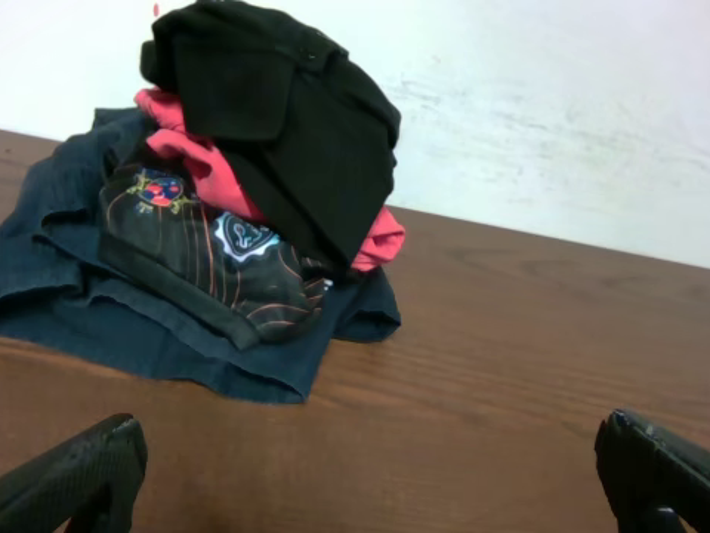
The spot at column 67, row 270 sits 30.9 cm from the camera.
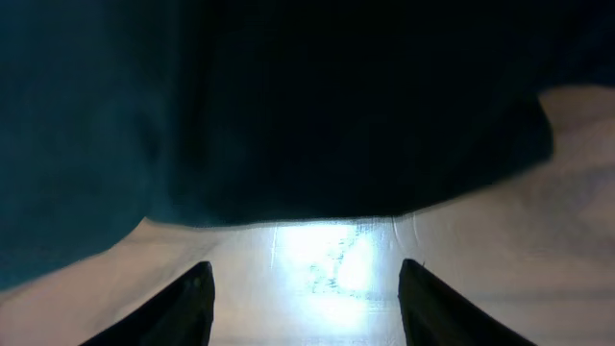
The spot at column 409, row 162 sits 11.8 cm from the camera.
